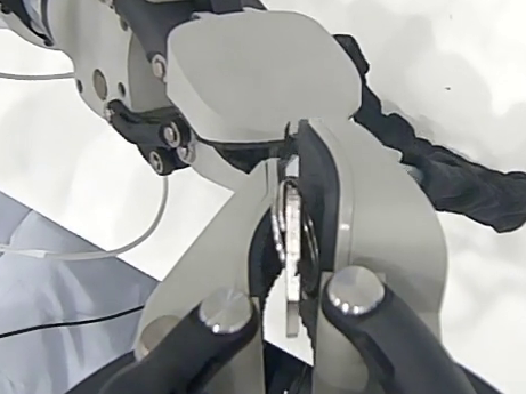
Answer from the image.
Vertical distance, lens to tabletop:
37 cm
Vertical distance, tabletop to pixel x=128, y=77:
23 cm
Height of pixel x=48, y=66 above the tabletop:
0 cm
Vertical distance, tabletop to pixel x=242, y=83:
24 cm
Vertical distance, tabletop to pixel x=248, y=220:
28 cm
